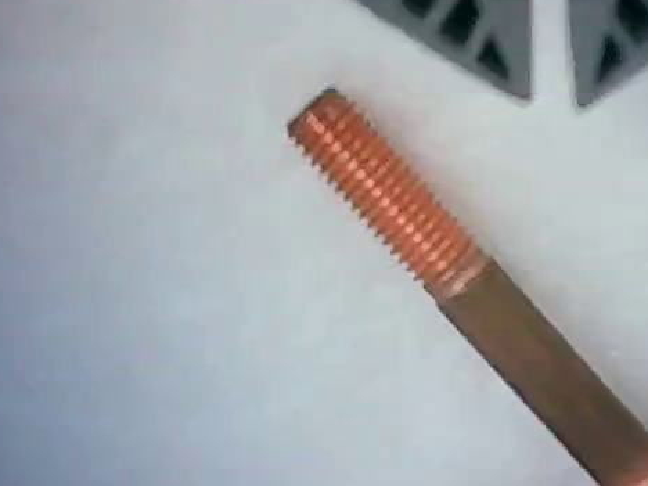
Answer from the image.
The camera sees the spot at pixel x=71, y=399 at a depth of 15.9 centimeters.
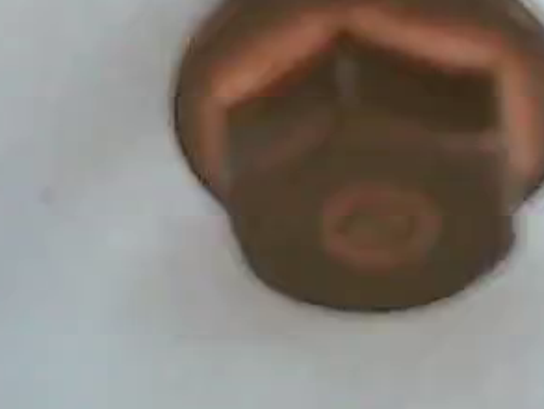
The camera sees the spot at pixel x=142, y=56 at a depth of 11.4 centimeters.
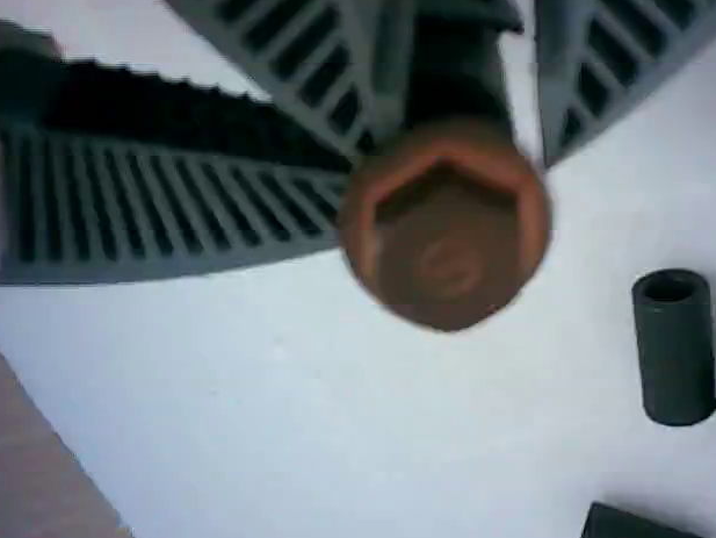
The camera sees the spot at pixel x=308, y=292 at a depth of 26.7 centimeters.
